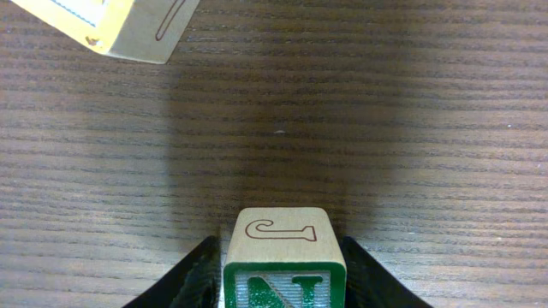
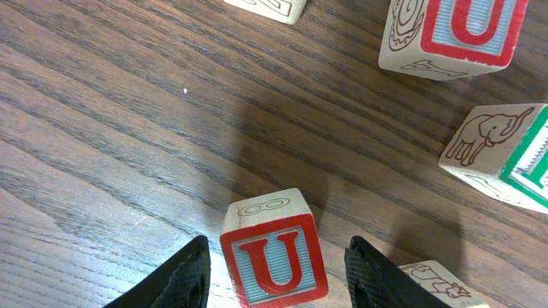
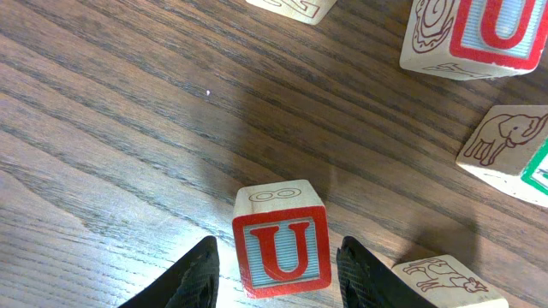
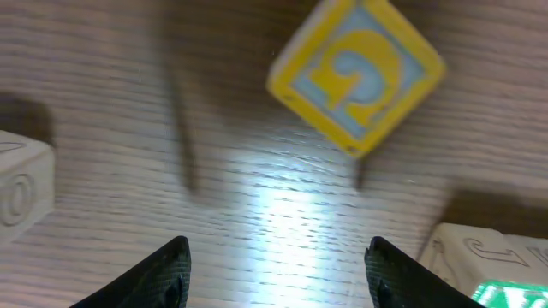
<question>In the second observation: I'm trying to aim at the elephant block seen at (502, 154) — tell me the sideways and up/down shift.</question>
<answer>Right by 76 millimeters, then up by 32 millimeters</answer>
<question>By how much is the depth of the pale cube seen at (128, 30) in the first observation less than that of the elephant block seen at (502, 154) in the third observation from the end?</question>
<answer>35 millimeters</answer>
